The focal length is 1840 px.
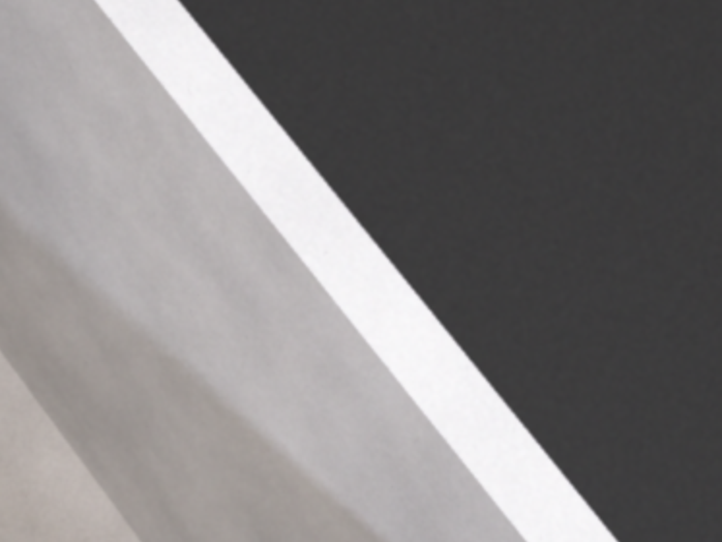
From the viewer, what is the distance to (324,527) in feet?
1.214

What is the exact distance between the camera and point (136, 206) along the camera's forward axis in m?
0.354

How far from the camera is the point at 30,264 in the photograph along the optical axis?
0.437 meters

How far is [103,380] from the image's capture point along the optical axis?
0.441 meters

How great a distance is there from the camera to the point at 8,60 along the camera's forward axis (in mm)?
367
